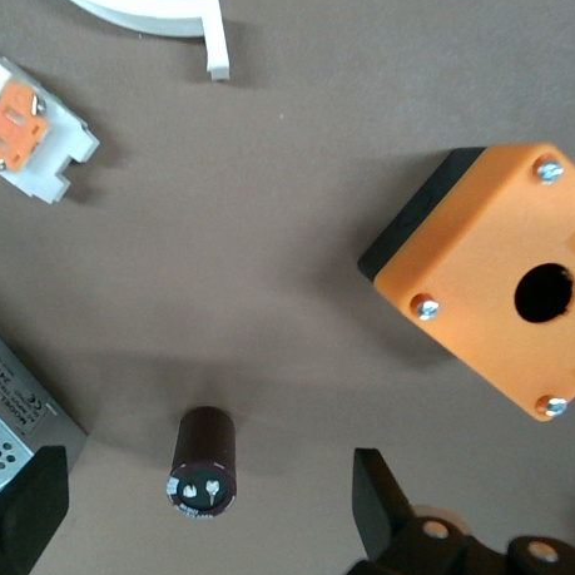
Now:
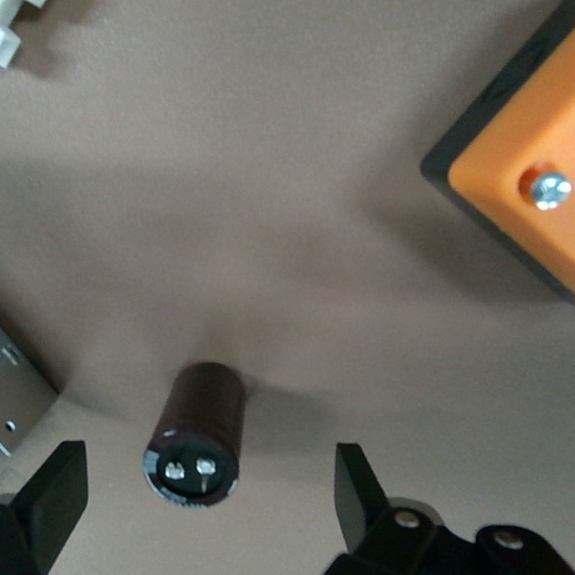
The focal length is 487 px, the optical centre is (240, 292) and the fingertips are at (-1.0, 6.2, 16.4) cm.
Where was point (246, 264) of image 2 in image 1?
[231, 335]
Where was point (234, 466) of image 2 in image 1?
[233, 485]
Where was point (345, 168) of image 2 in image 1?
[303, 265]
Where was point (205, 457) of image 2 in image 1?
[212, 480]
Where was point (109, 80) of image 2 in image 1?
[130, 205]
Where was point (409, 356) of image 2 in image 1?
[354, 396]
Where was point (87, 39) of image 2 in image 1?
[116, 177]
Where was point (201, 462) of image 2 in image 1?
[209, 484]
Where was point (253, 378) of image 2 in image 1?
[239, 417]
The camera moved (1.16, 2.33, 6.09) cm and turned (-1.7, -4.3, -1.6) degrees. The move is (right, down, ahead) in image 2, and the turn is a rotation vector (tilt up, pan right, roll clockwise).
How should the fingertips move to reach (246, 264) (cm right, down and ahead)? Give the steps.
Same point in image 1: (231, 335)
Lens distortion: small
With the camera's turn undone = (231, 335) rotated by (1.7, 4.3, 1.6) degrees = (267, 321)
Disparity in y = 321 - 264 = 57 px
Pixels from centre = 321 - 292 = 29 px
Depth = (focal length * move down - pixels from centre * move ahead) / disparity = (487 * 2.33 - 29 * 6.09) / 57 = (1134.71 - 176.61) / 57 = 958.1 / 57 = 16.8 cm
Right of the camera = (x - centre x) * depth / focal length = (246 - 240) * 16.8 / 487 = 0.2 cm
Down from the camera = (y - centre y) * depth / focal length = (264 - 292) * 16.8 / 487 = -1.0 cm
Offset = (right, down, depth) - fingertips = (0.2, -1.0, 16.8) - (-1.0, 6.2, 16.4) = (1.2, -7.2, 0.4) cm
Between the fingers? no
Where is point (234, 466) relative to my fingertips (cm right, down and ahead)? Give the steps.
Same point in image 1: (233, 485)
Lens distortion: small
With the camera's turn undone = (233, 485) rotated by (1.7, 4.3, 1.6) degrees = (264, 469)
Disparity in x = 264 - 234 = 30 px
Pixels from centre = 264 - 240 = 24 px
Depth = (focal length * move right - pixels from centre * move ahead) / disparity = (487 * 1.16 - 24 * 6.09) / 30 = (564.92 - 146.16) / 30 = 418.76 / 30 = 14.0 cm
Right of the camera = (x - centre x) * depth / focal length = (234 - 240) * 14.0 / 487 = -0.2 cm
Down from the camera = (y - centre y) * depth / focal length = (466 - 292) * 14.0 / 487 = 5.0 cm
Offset = (right, down, depth) - fingertips = (-0.2, 5.0, 14.0) - (-1.0, 6.2, 16.4) = (0.8, -1.2, -2.4) cm
Between the fingers? maybe
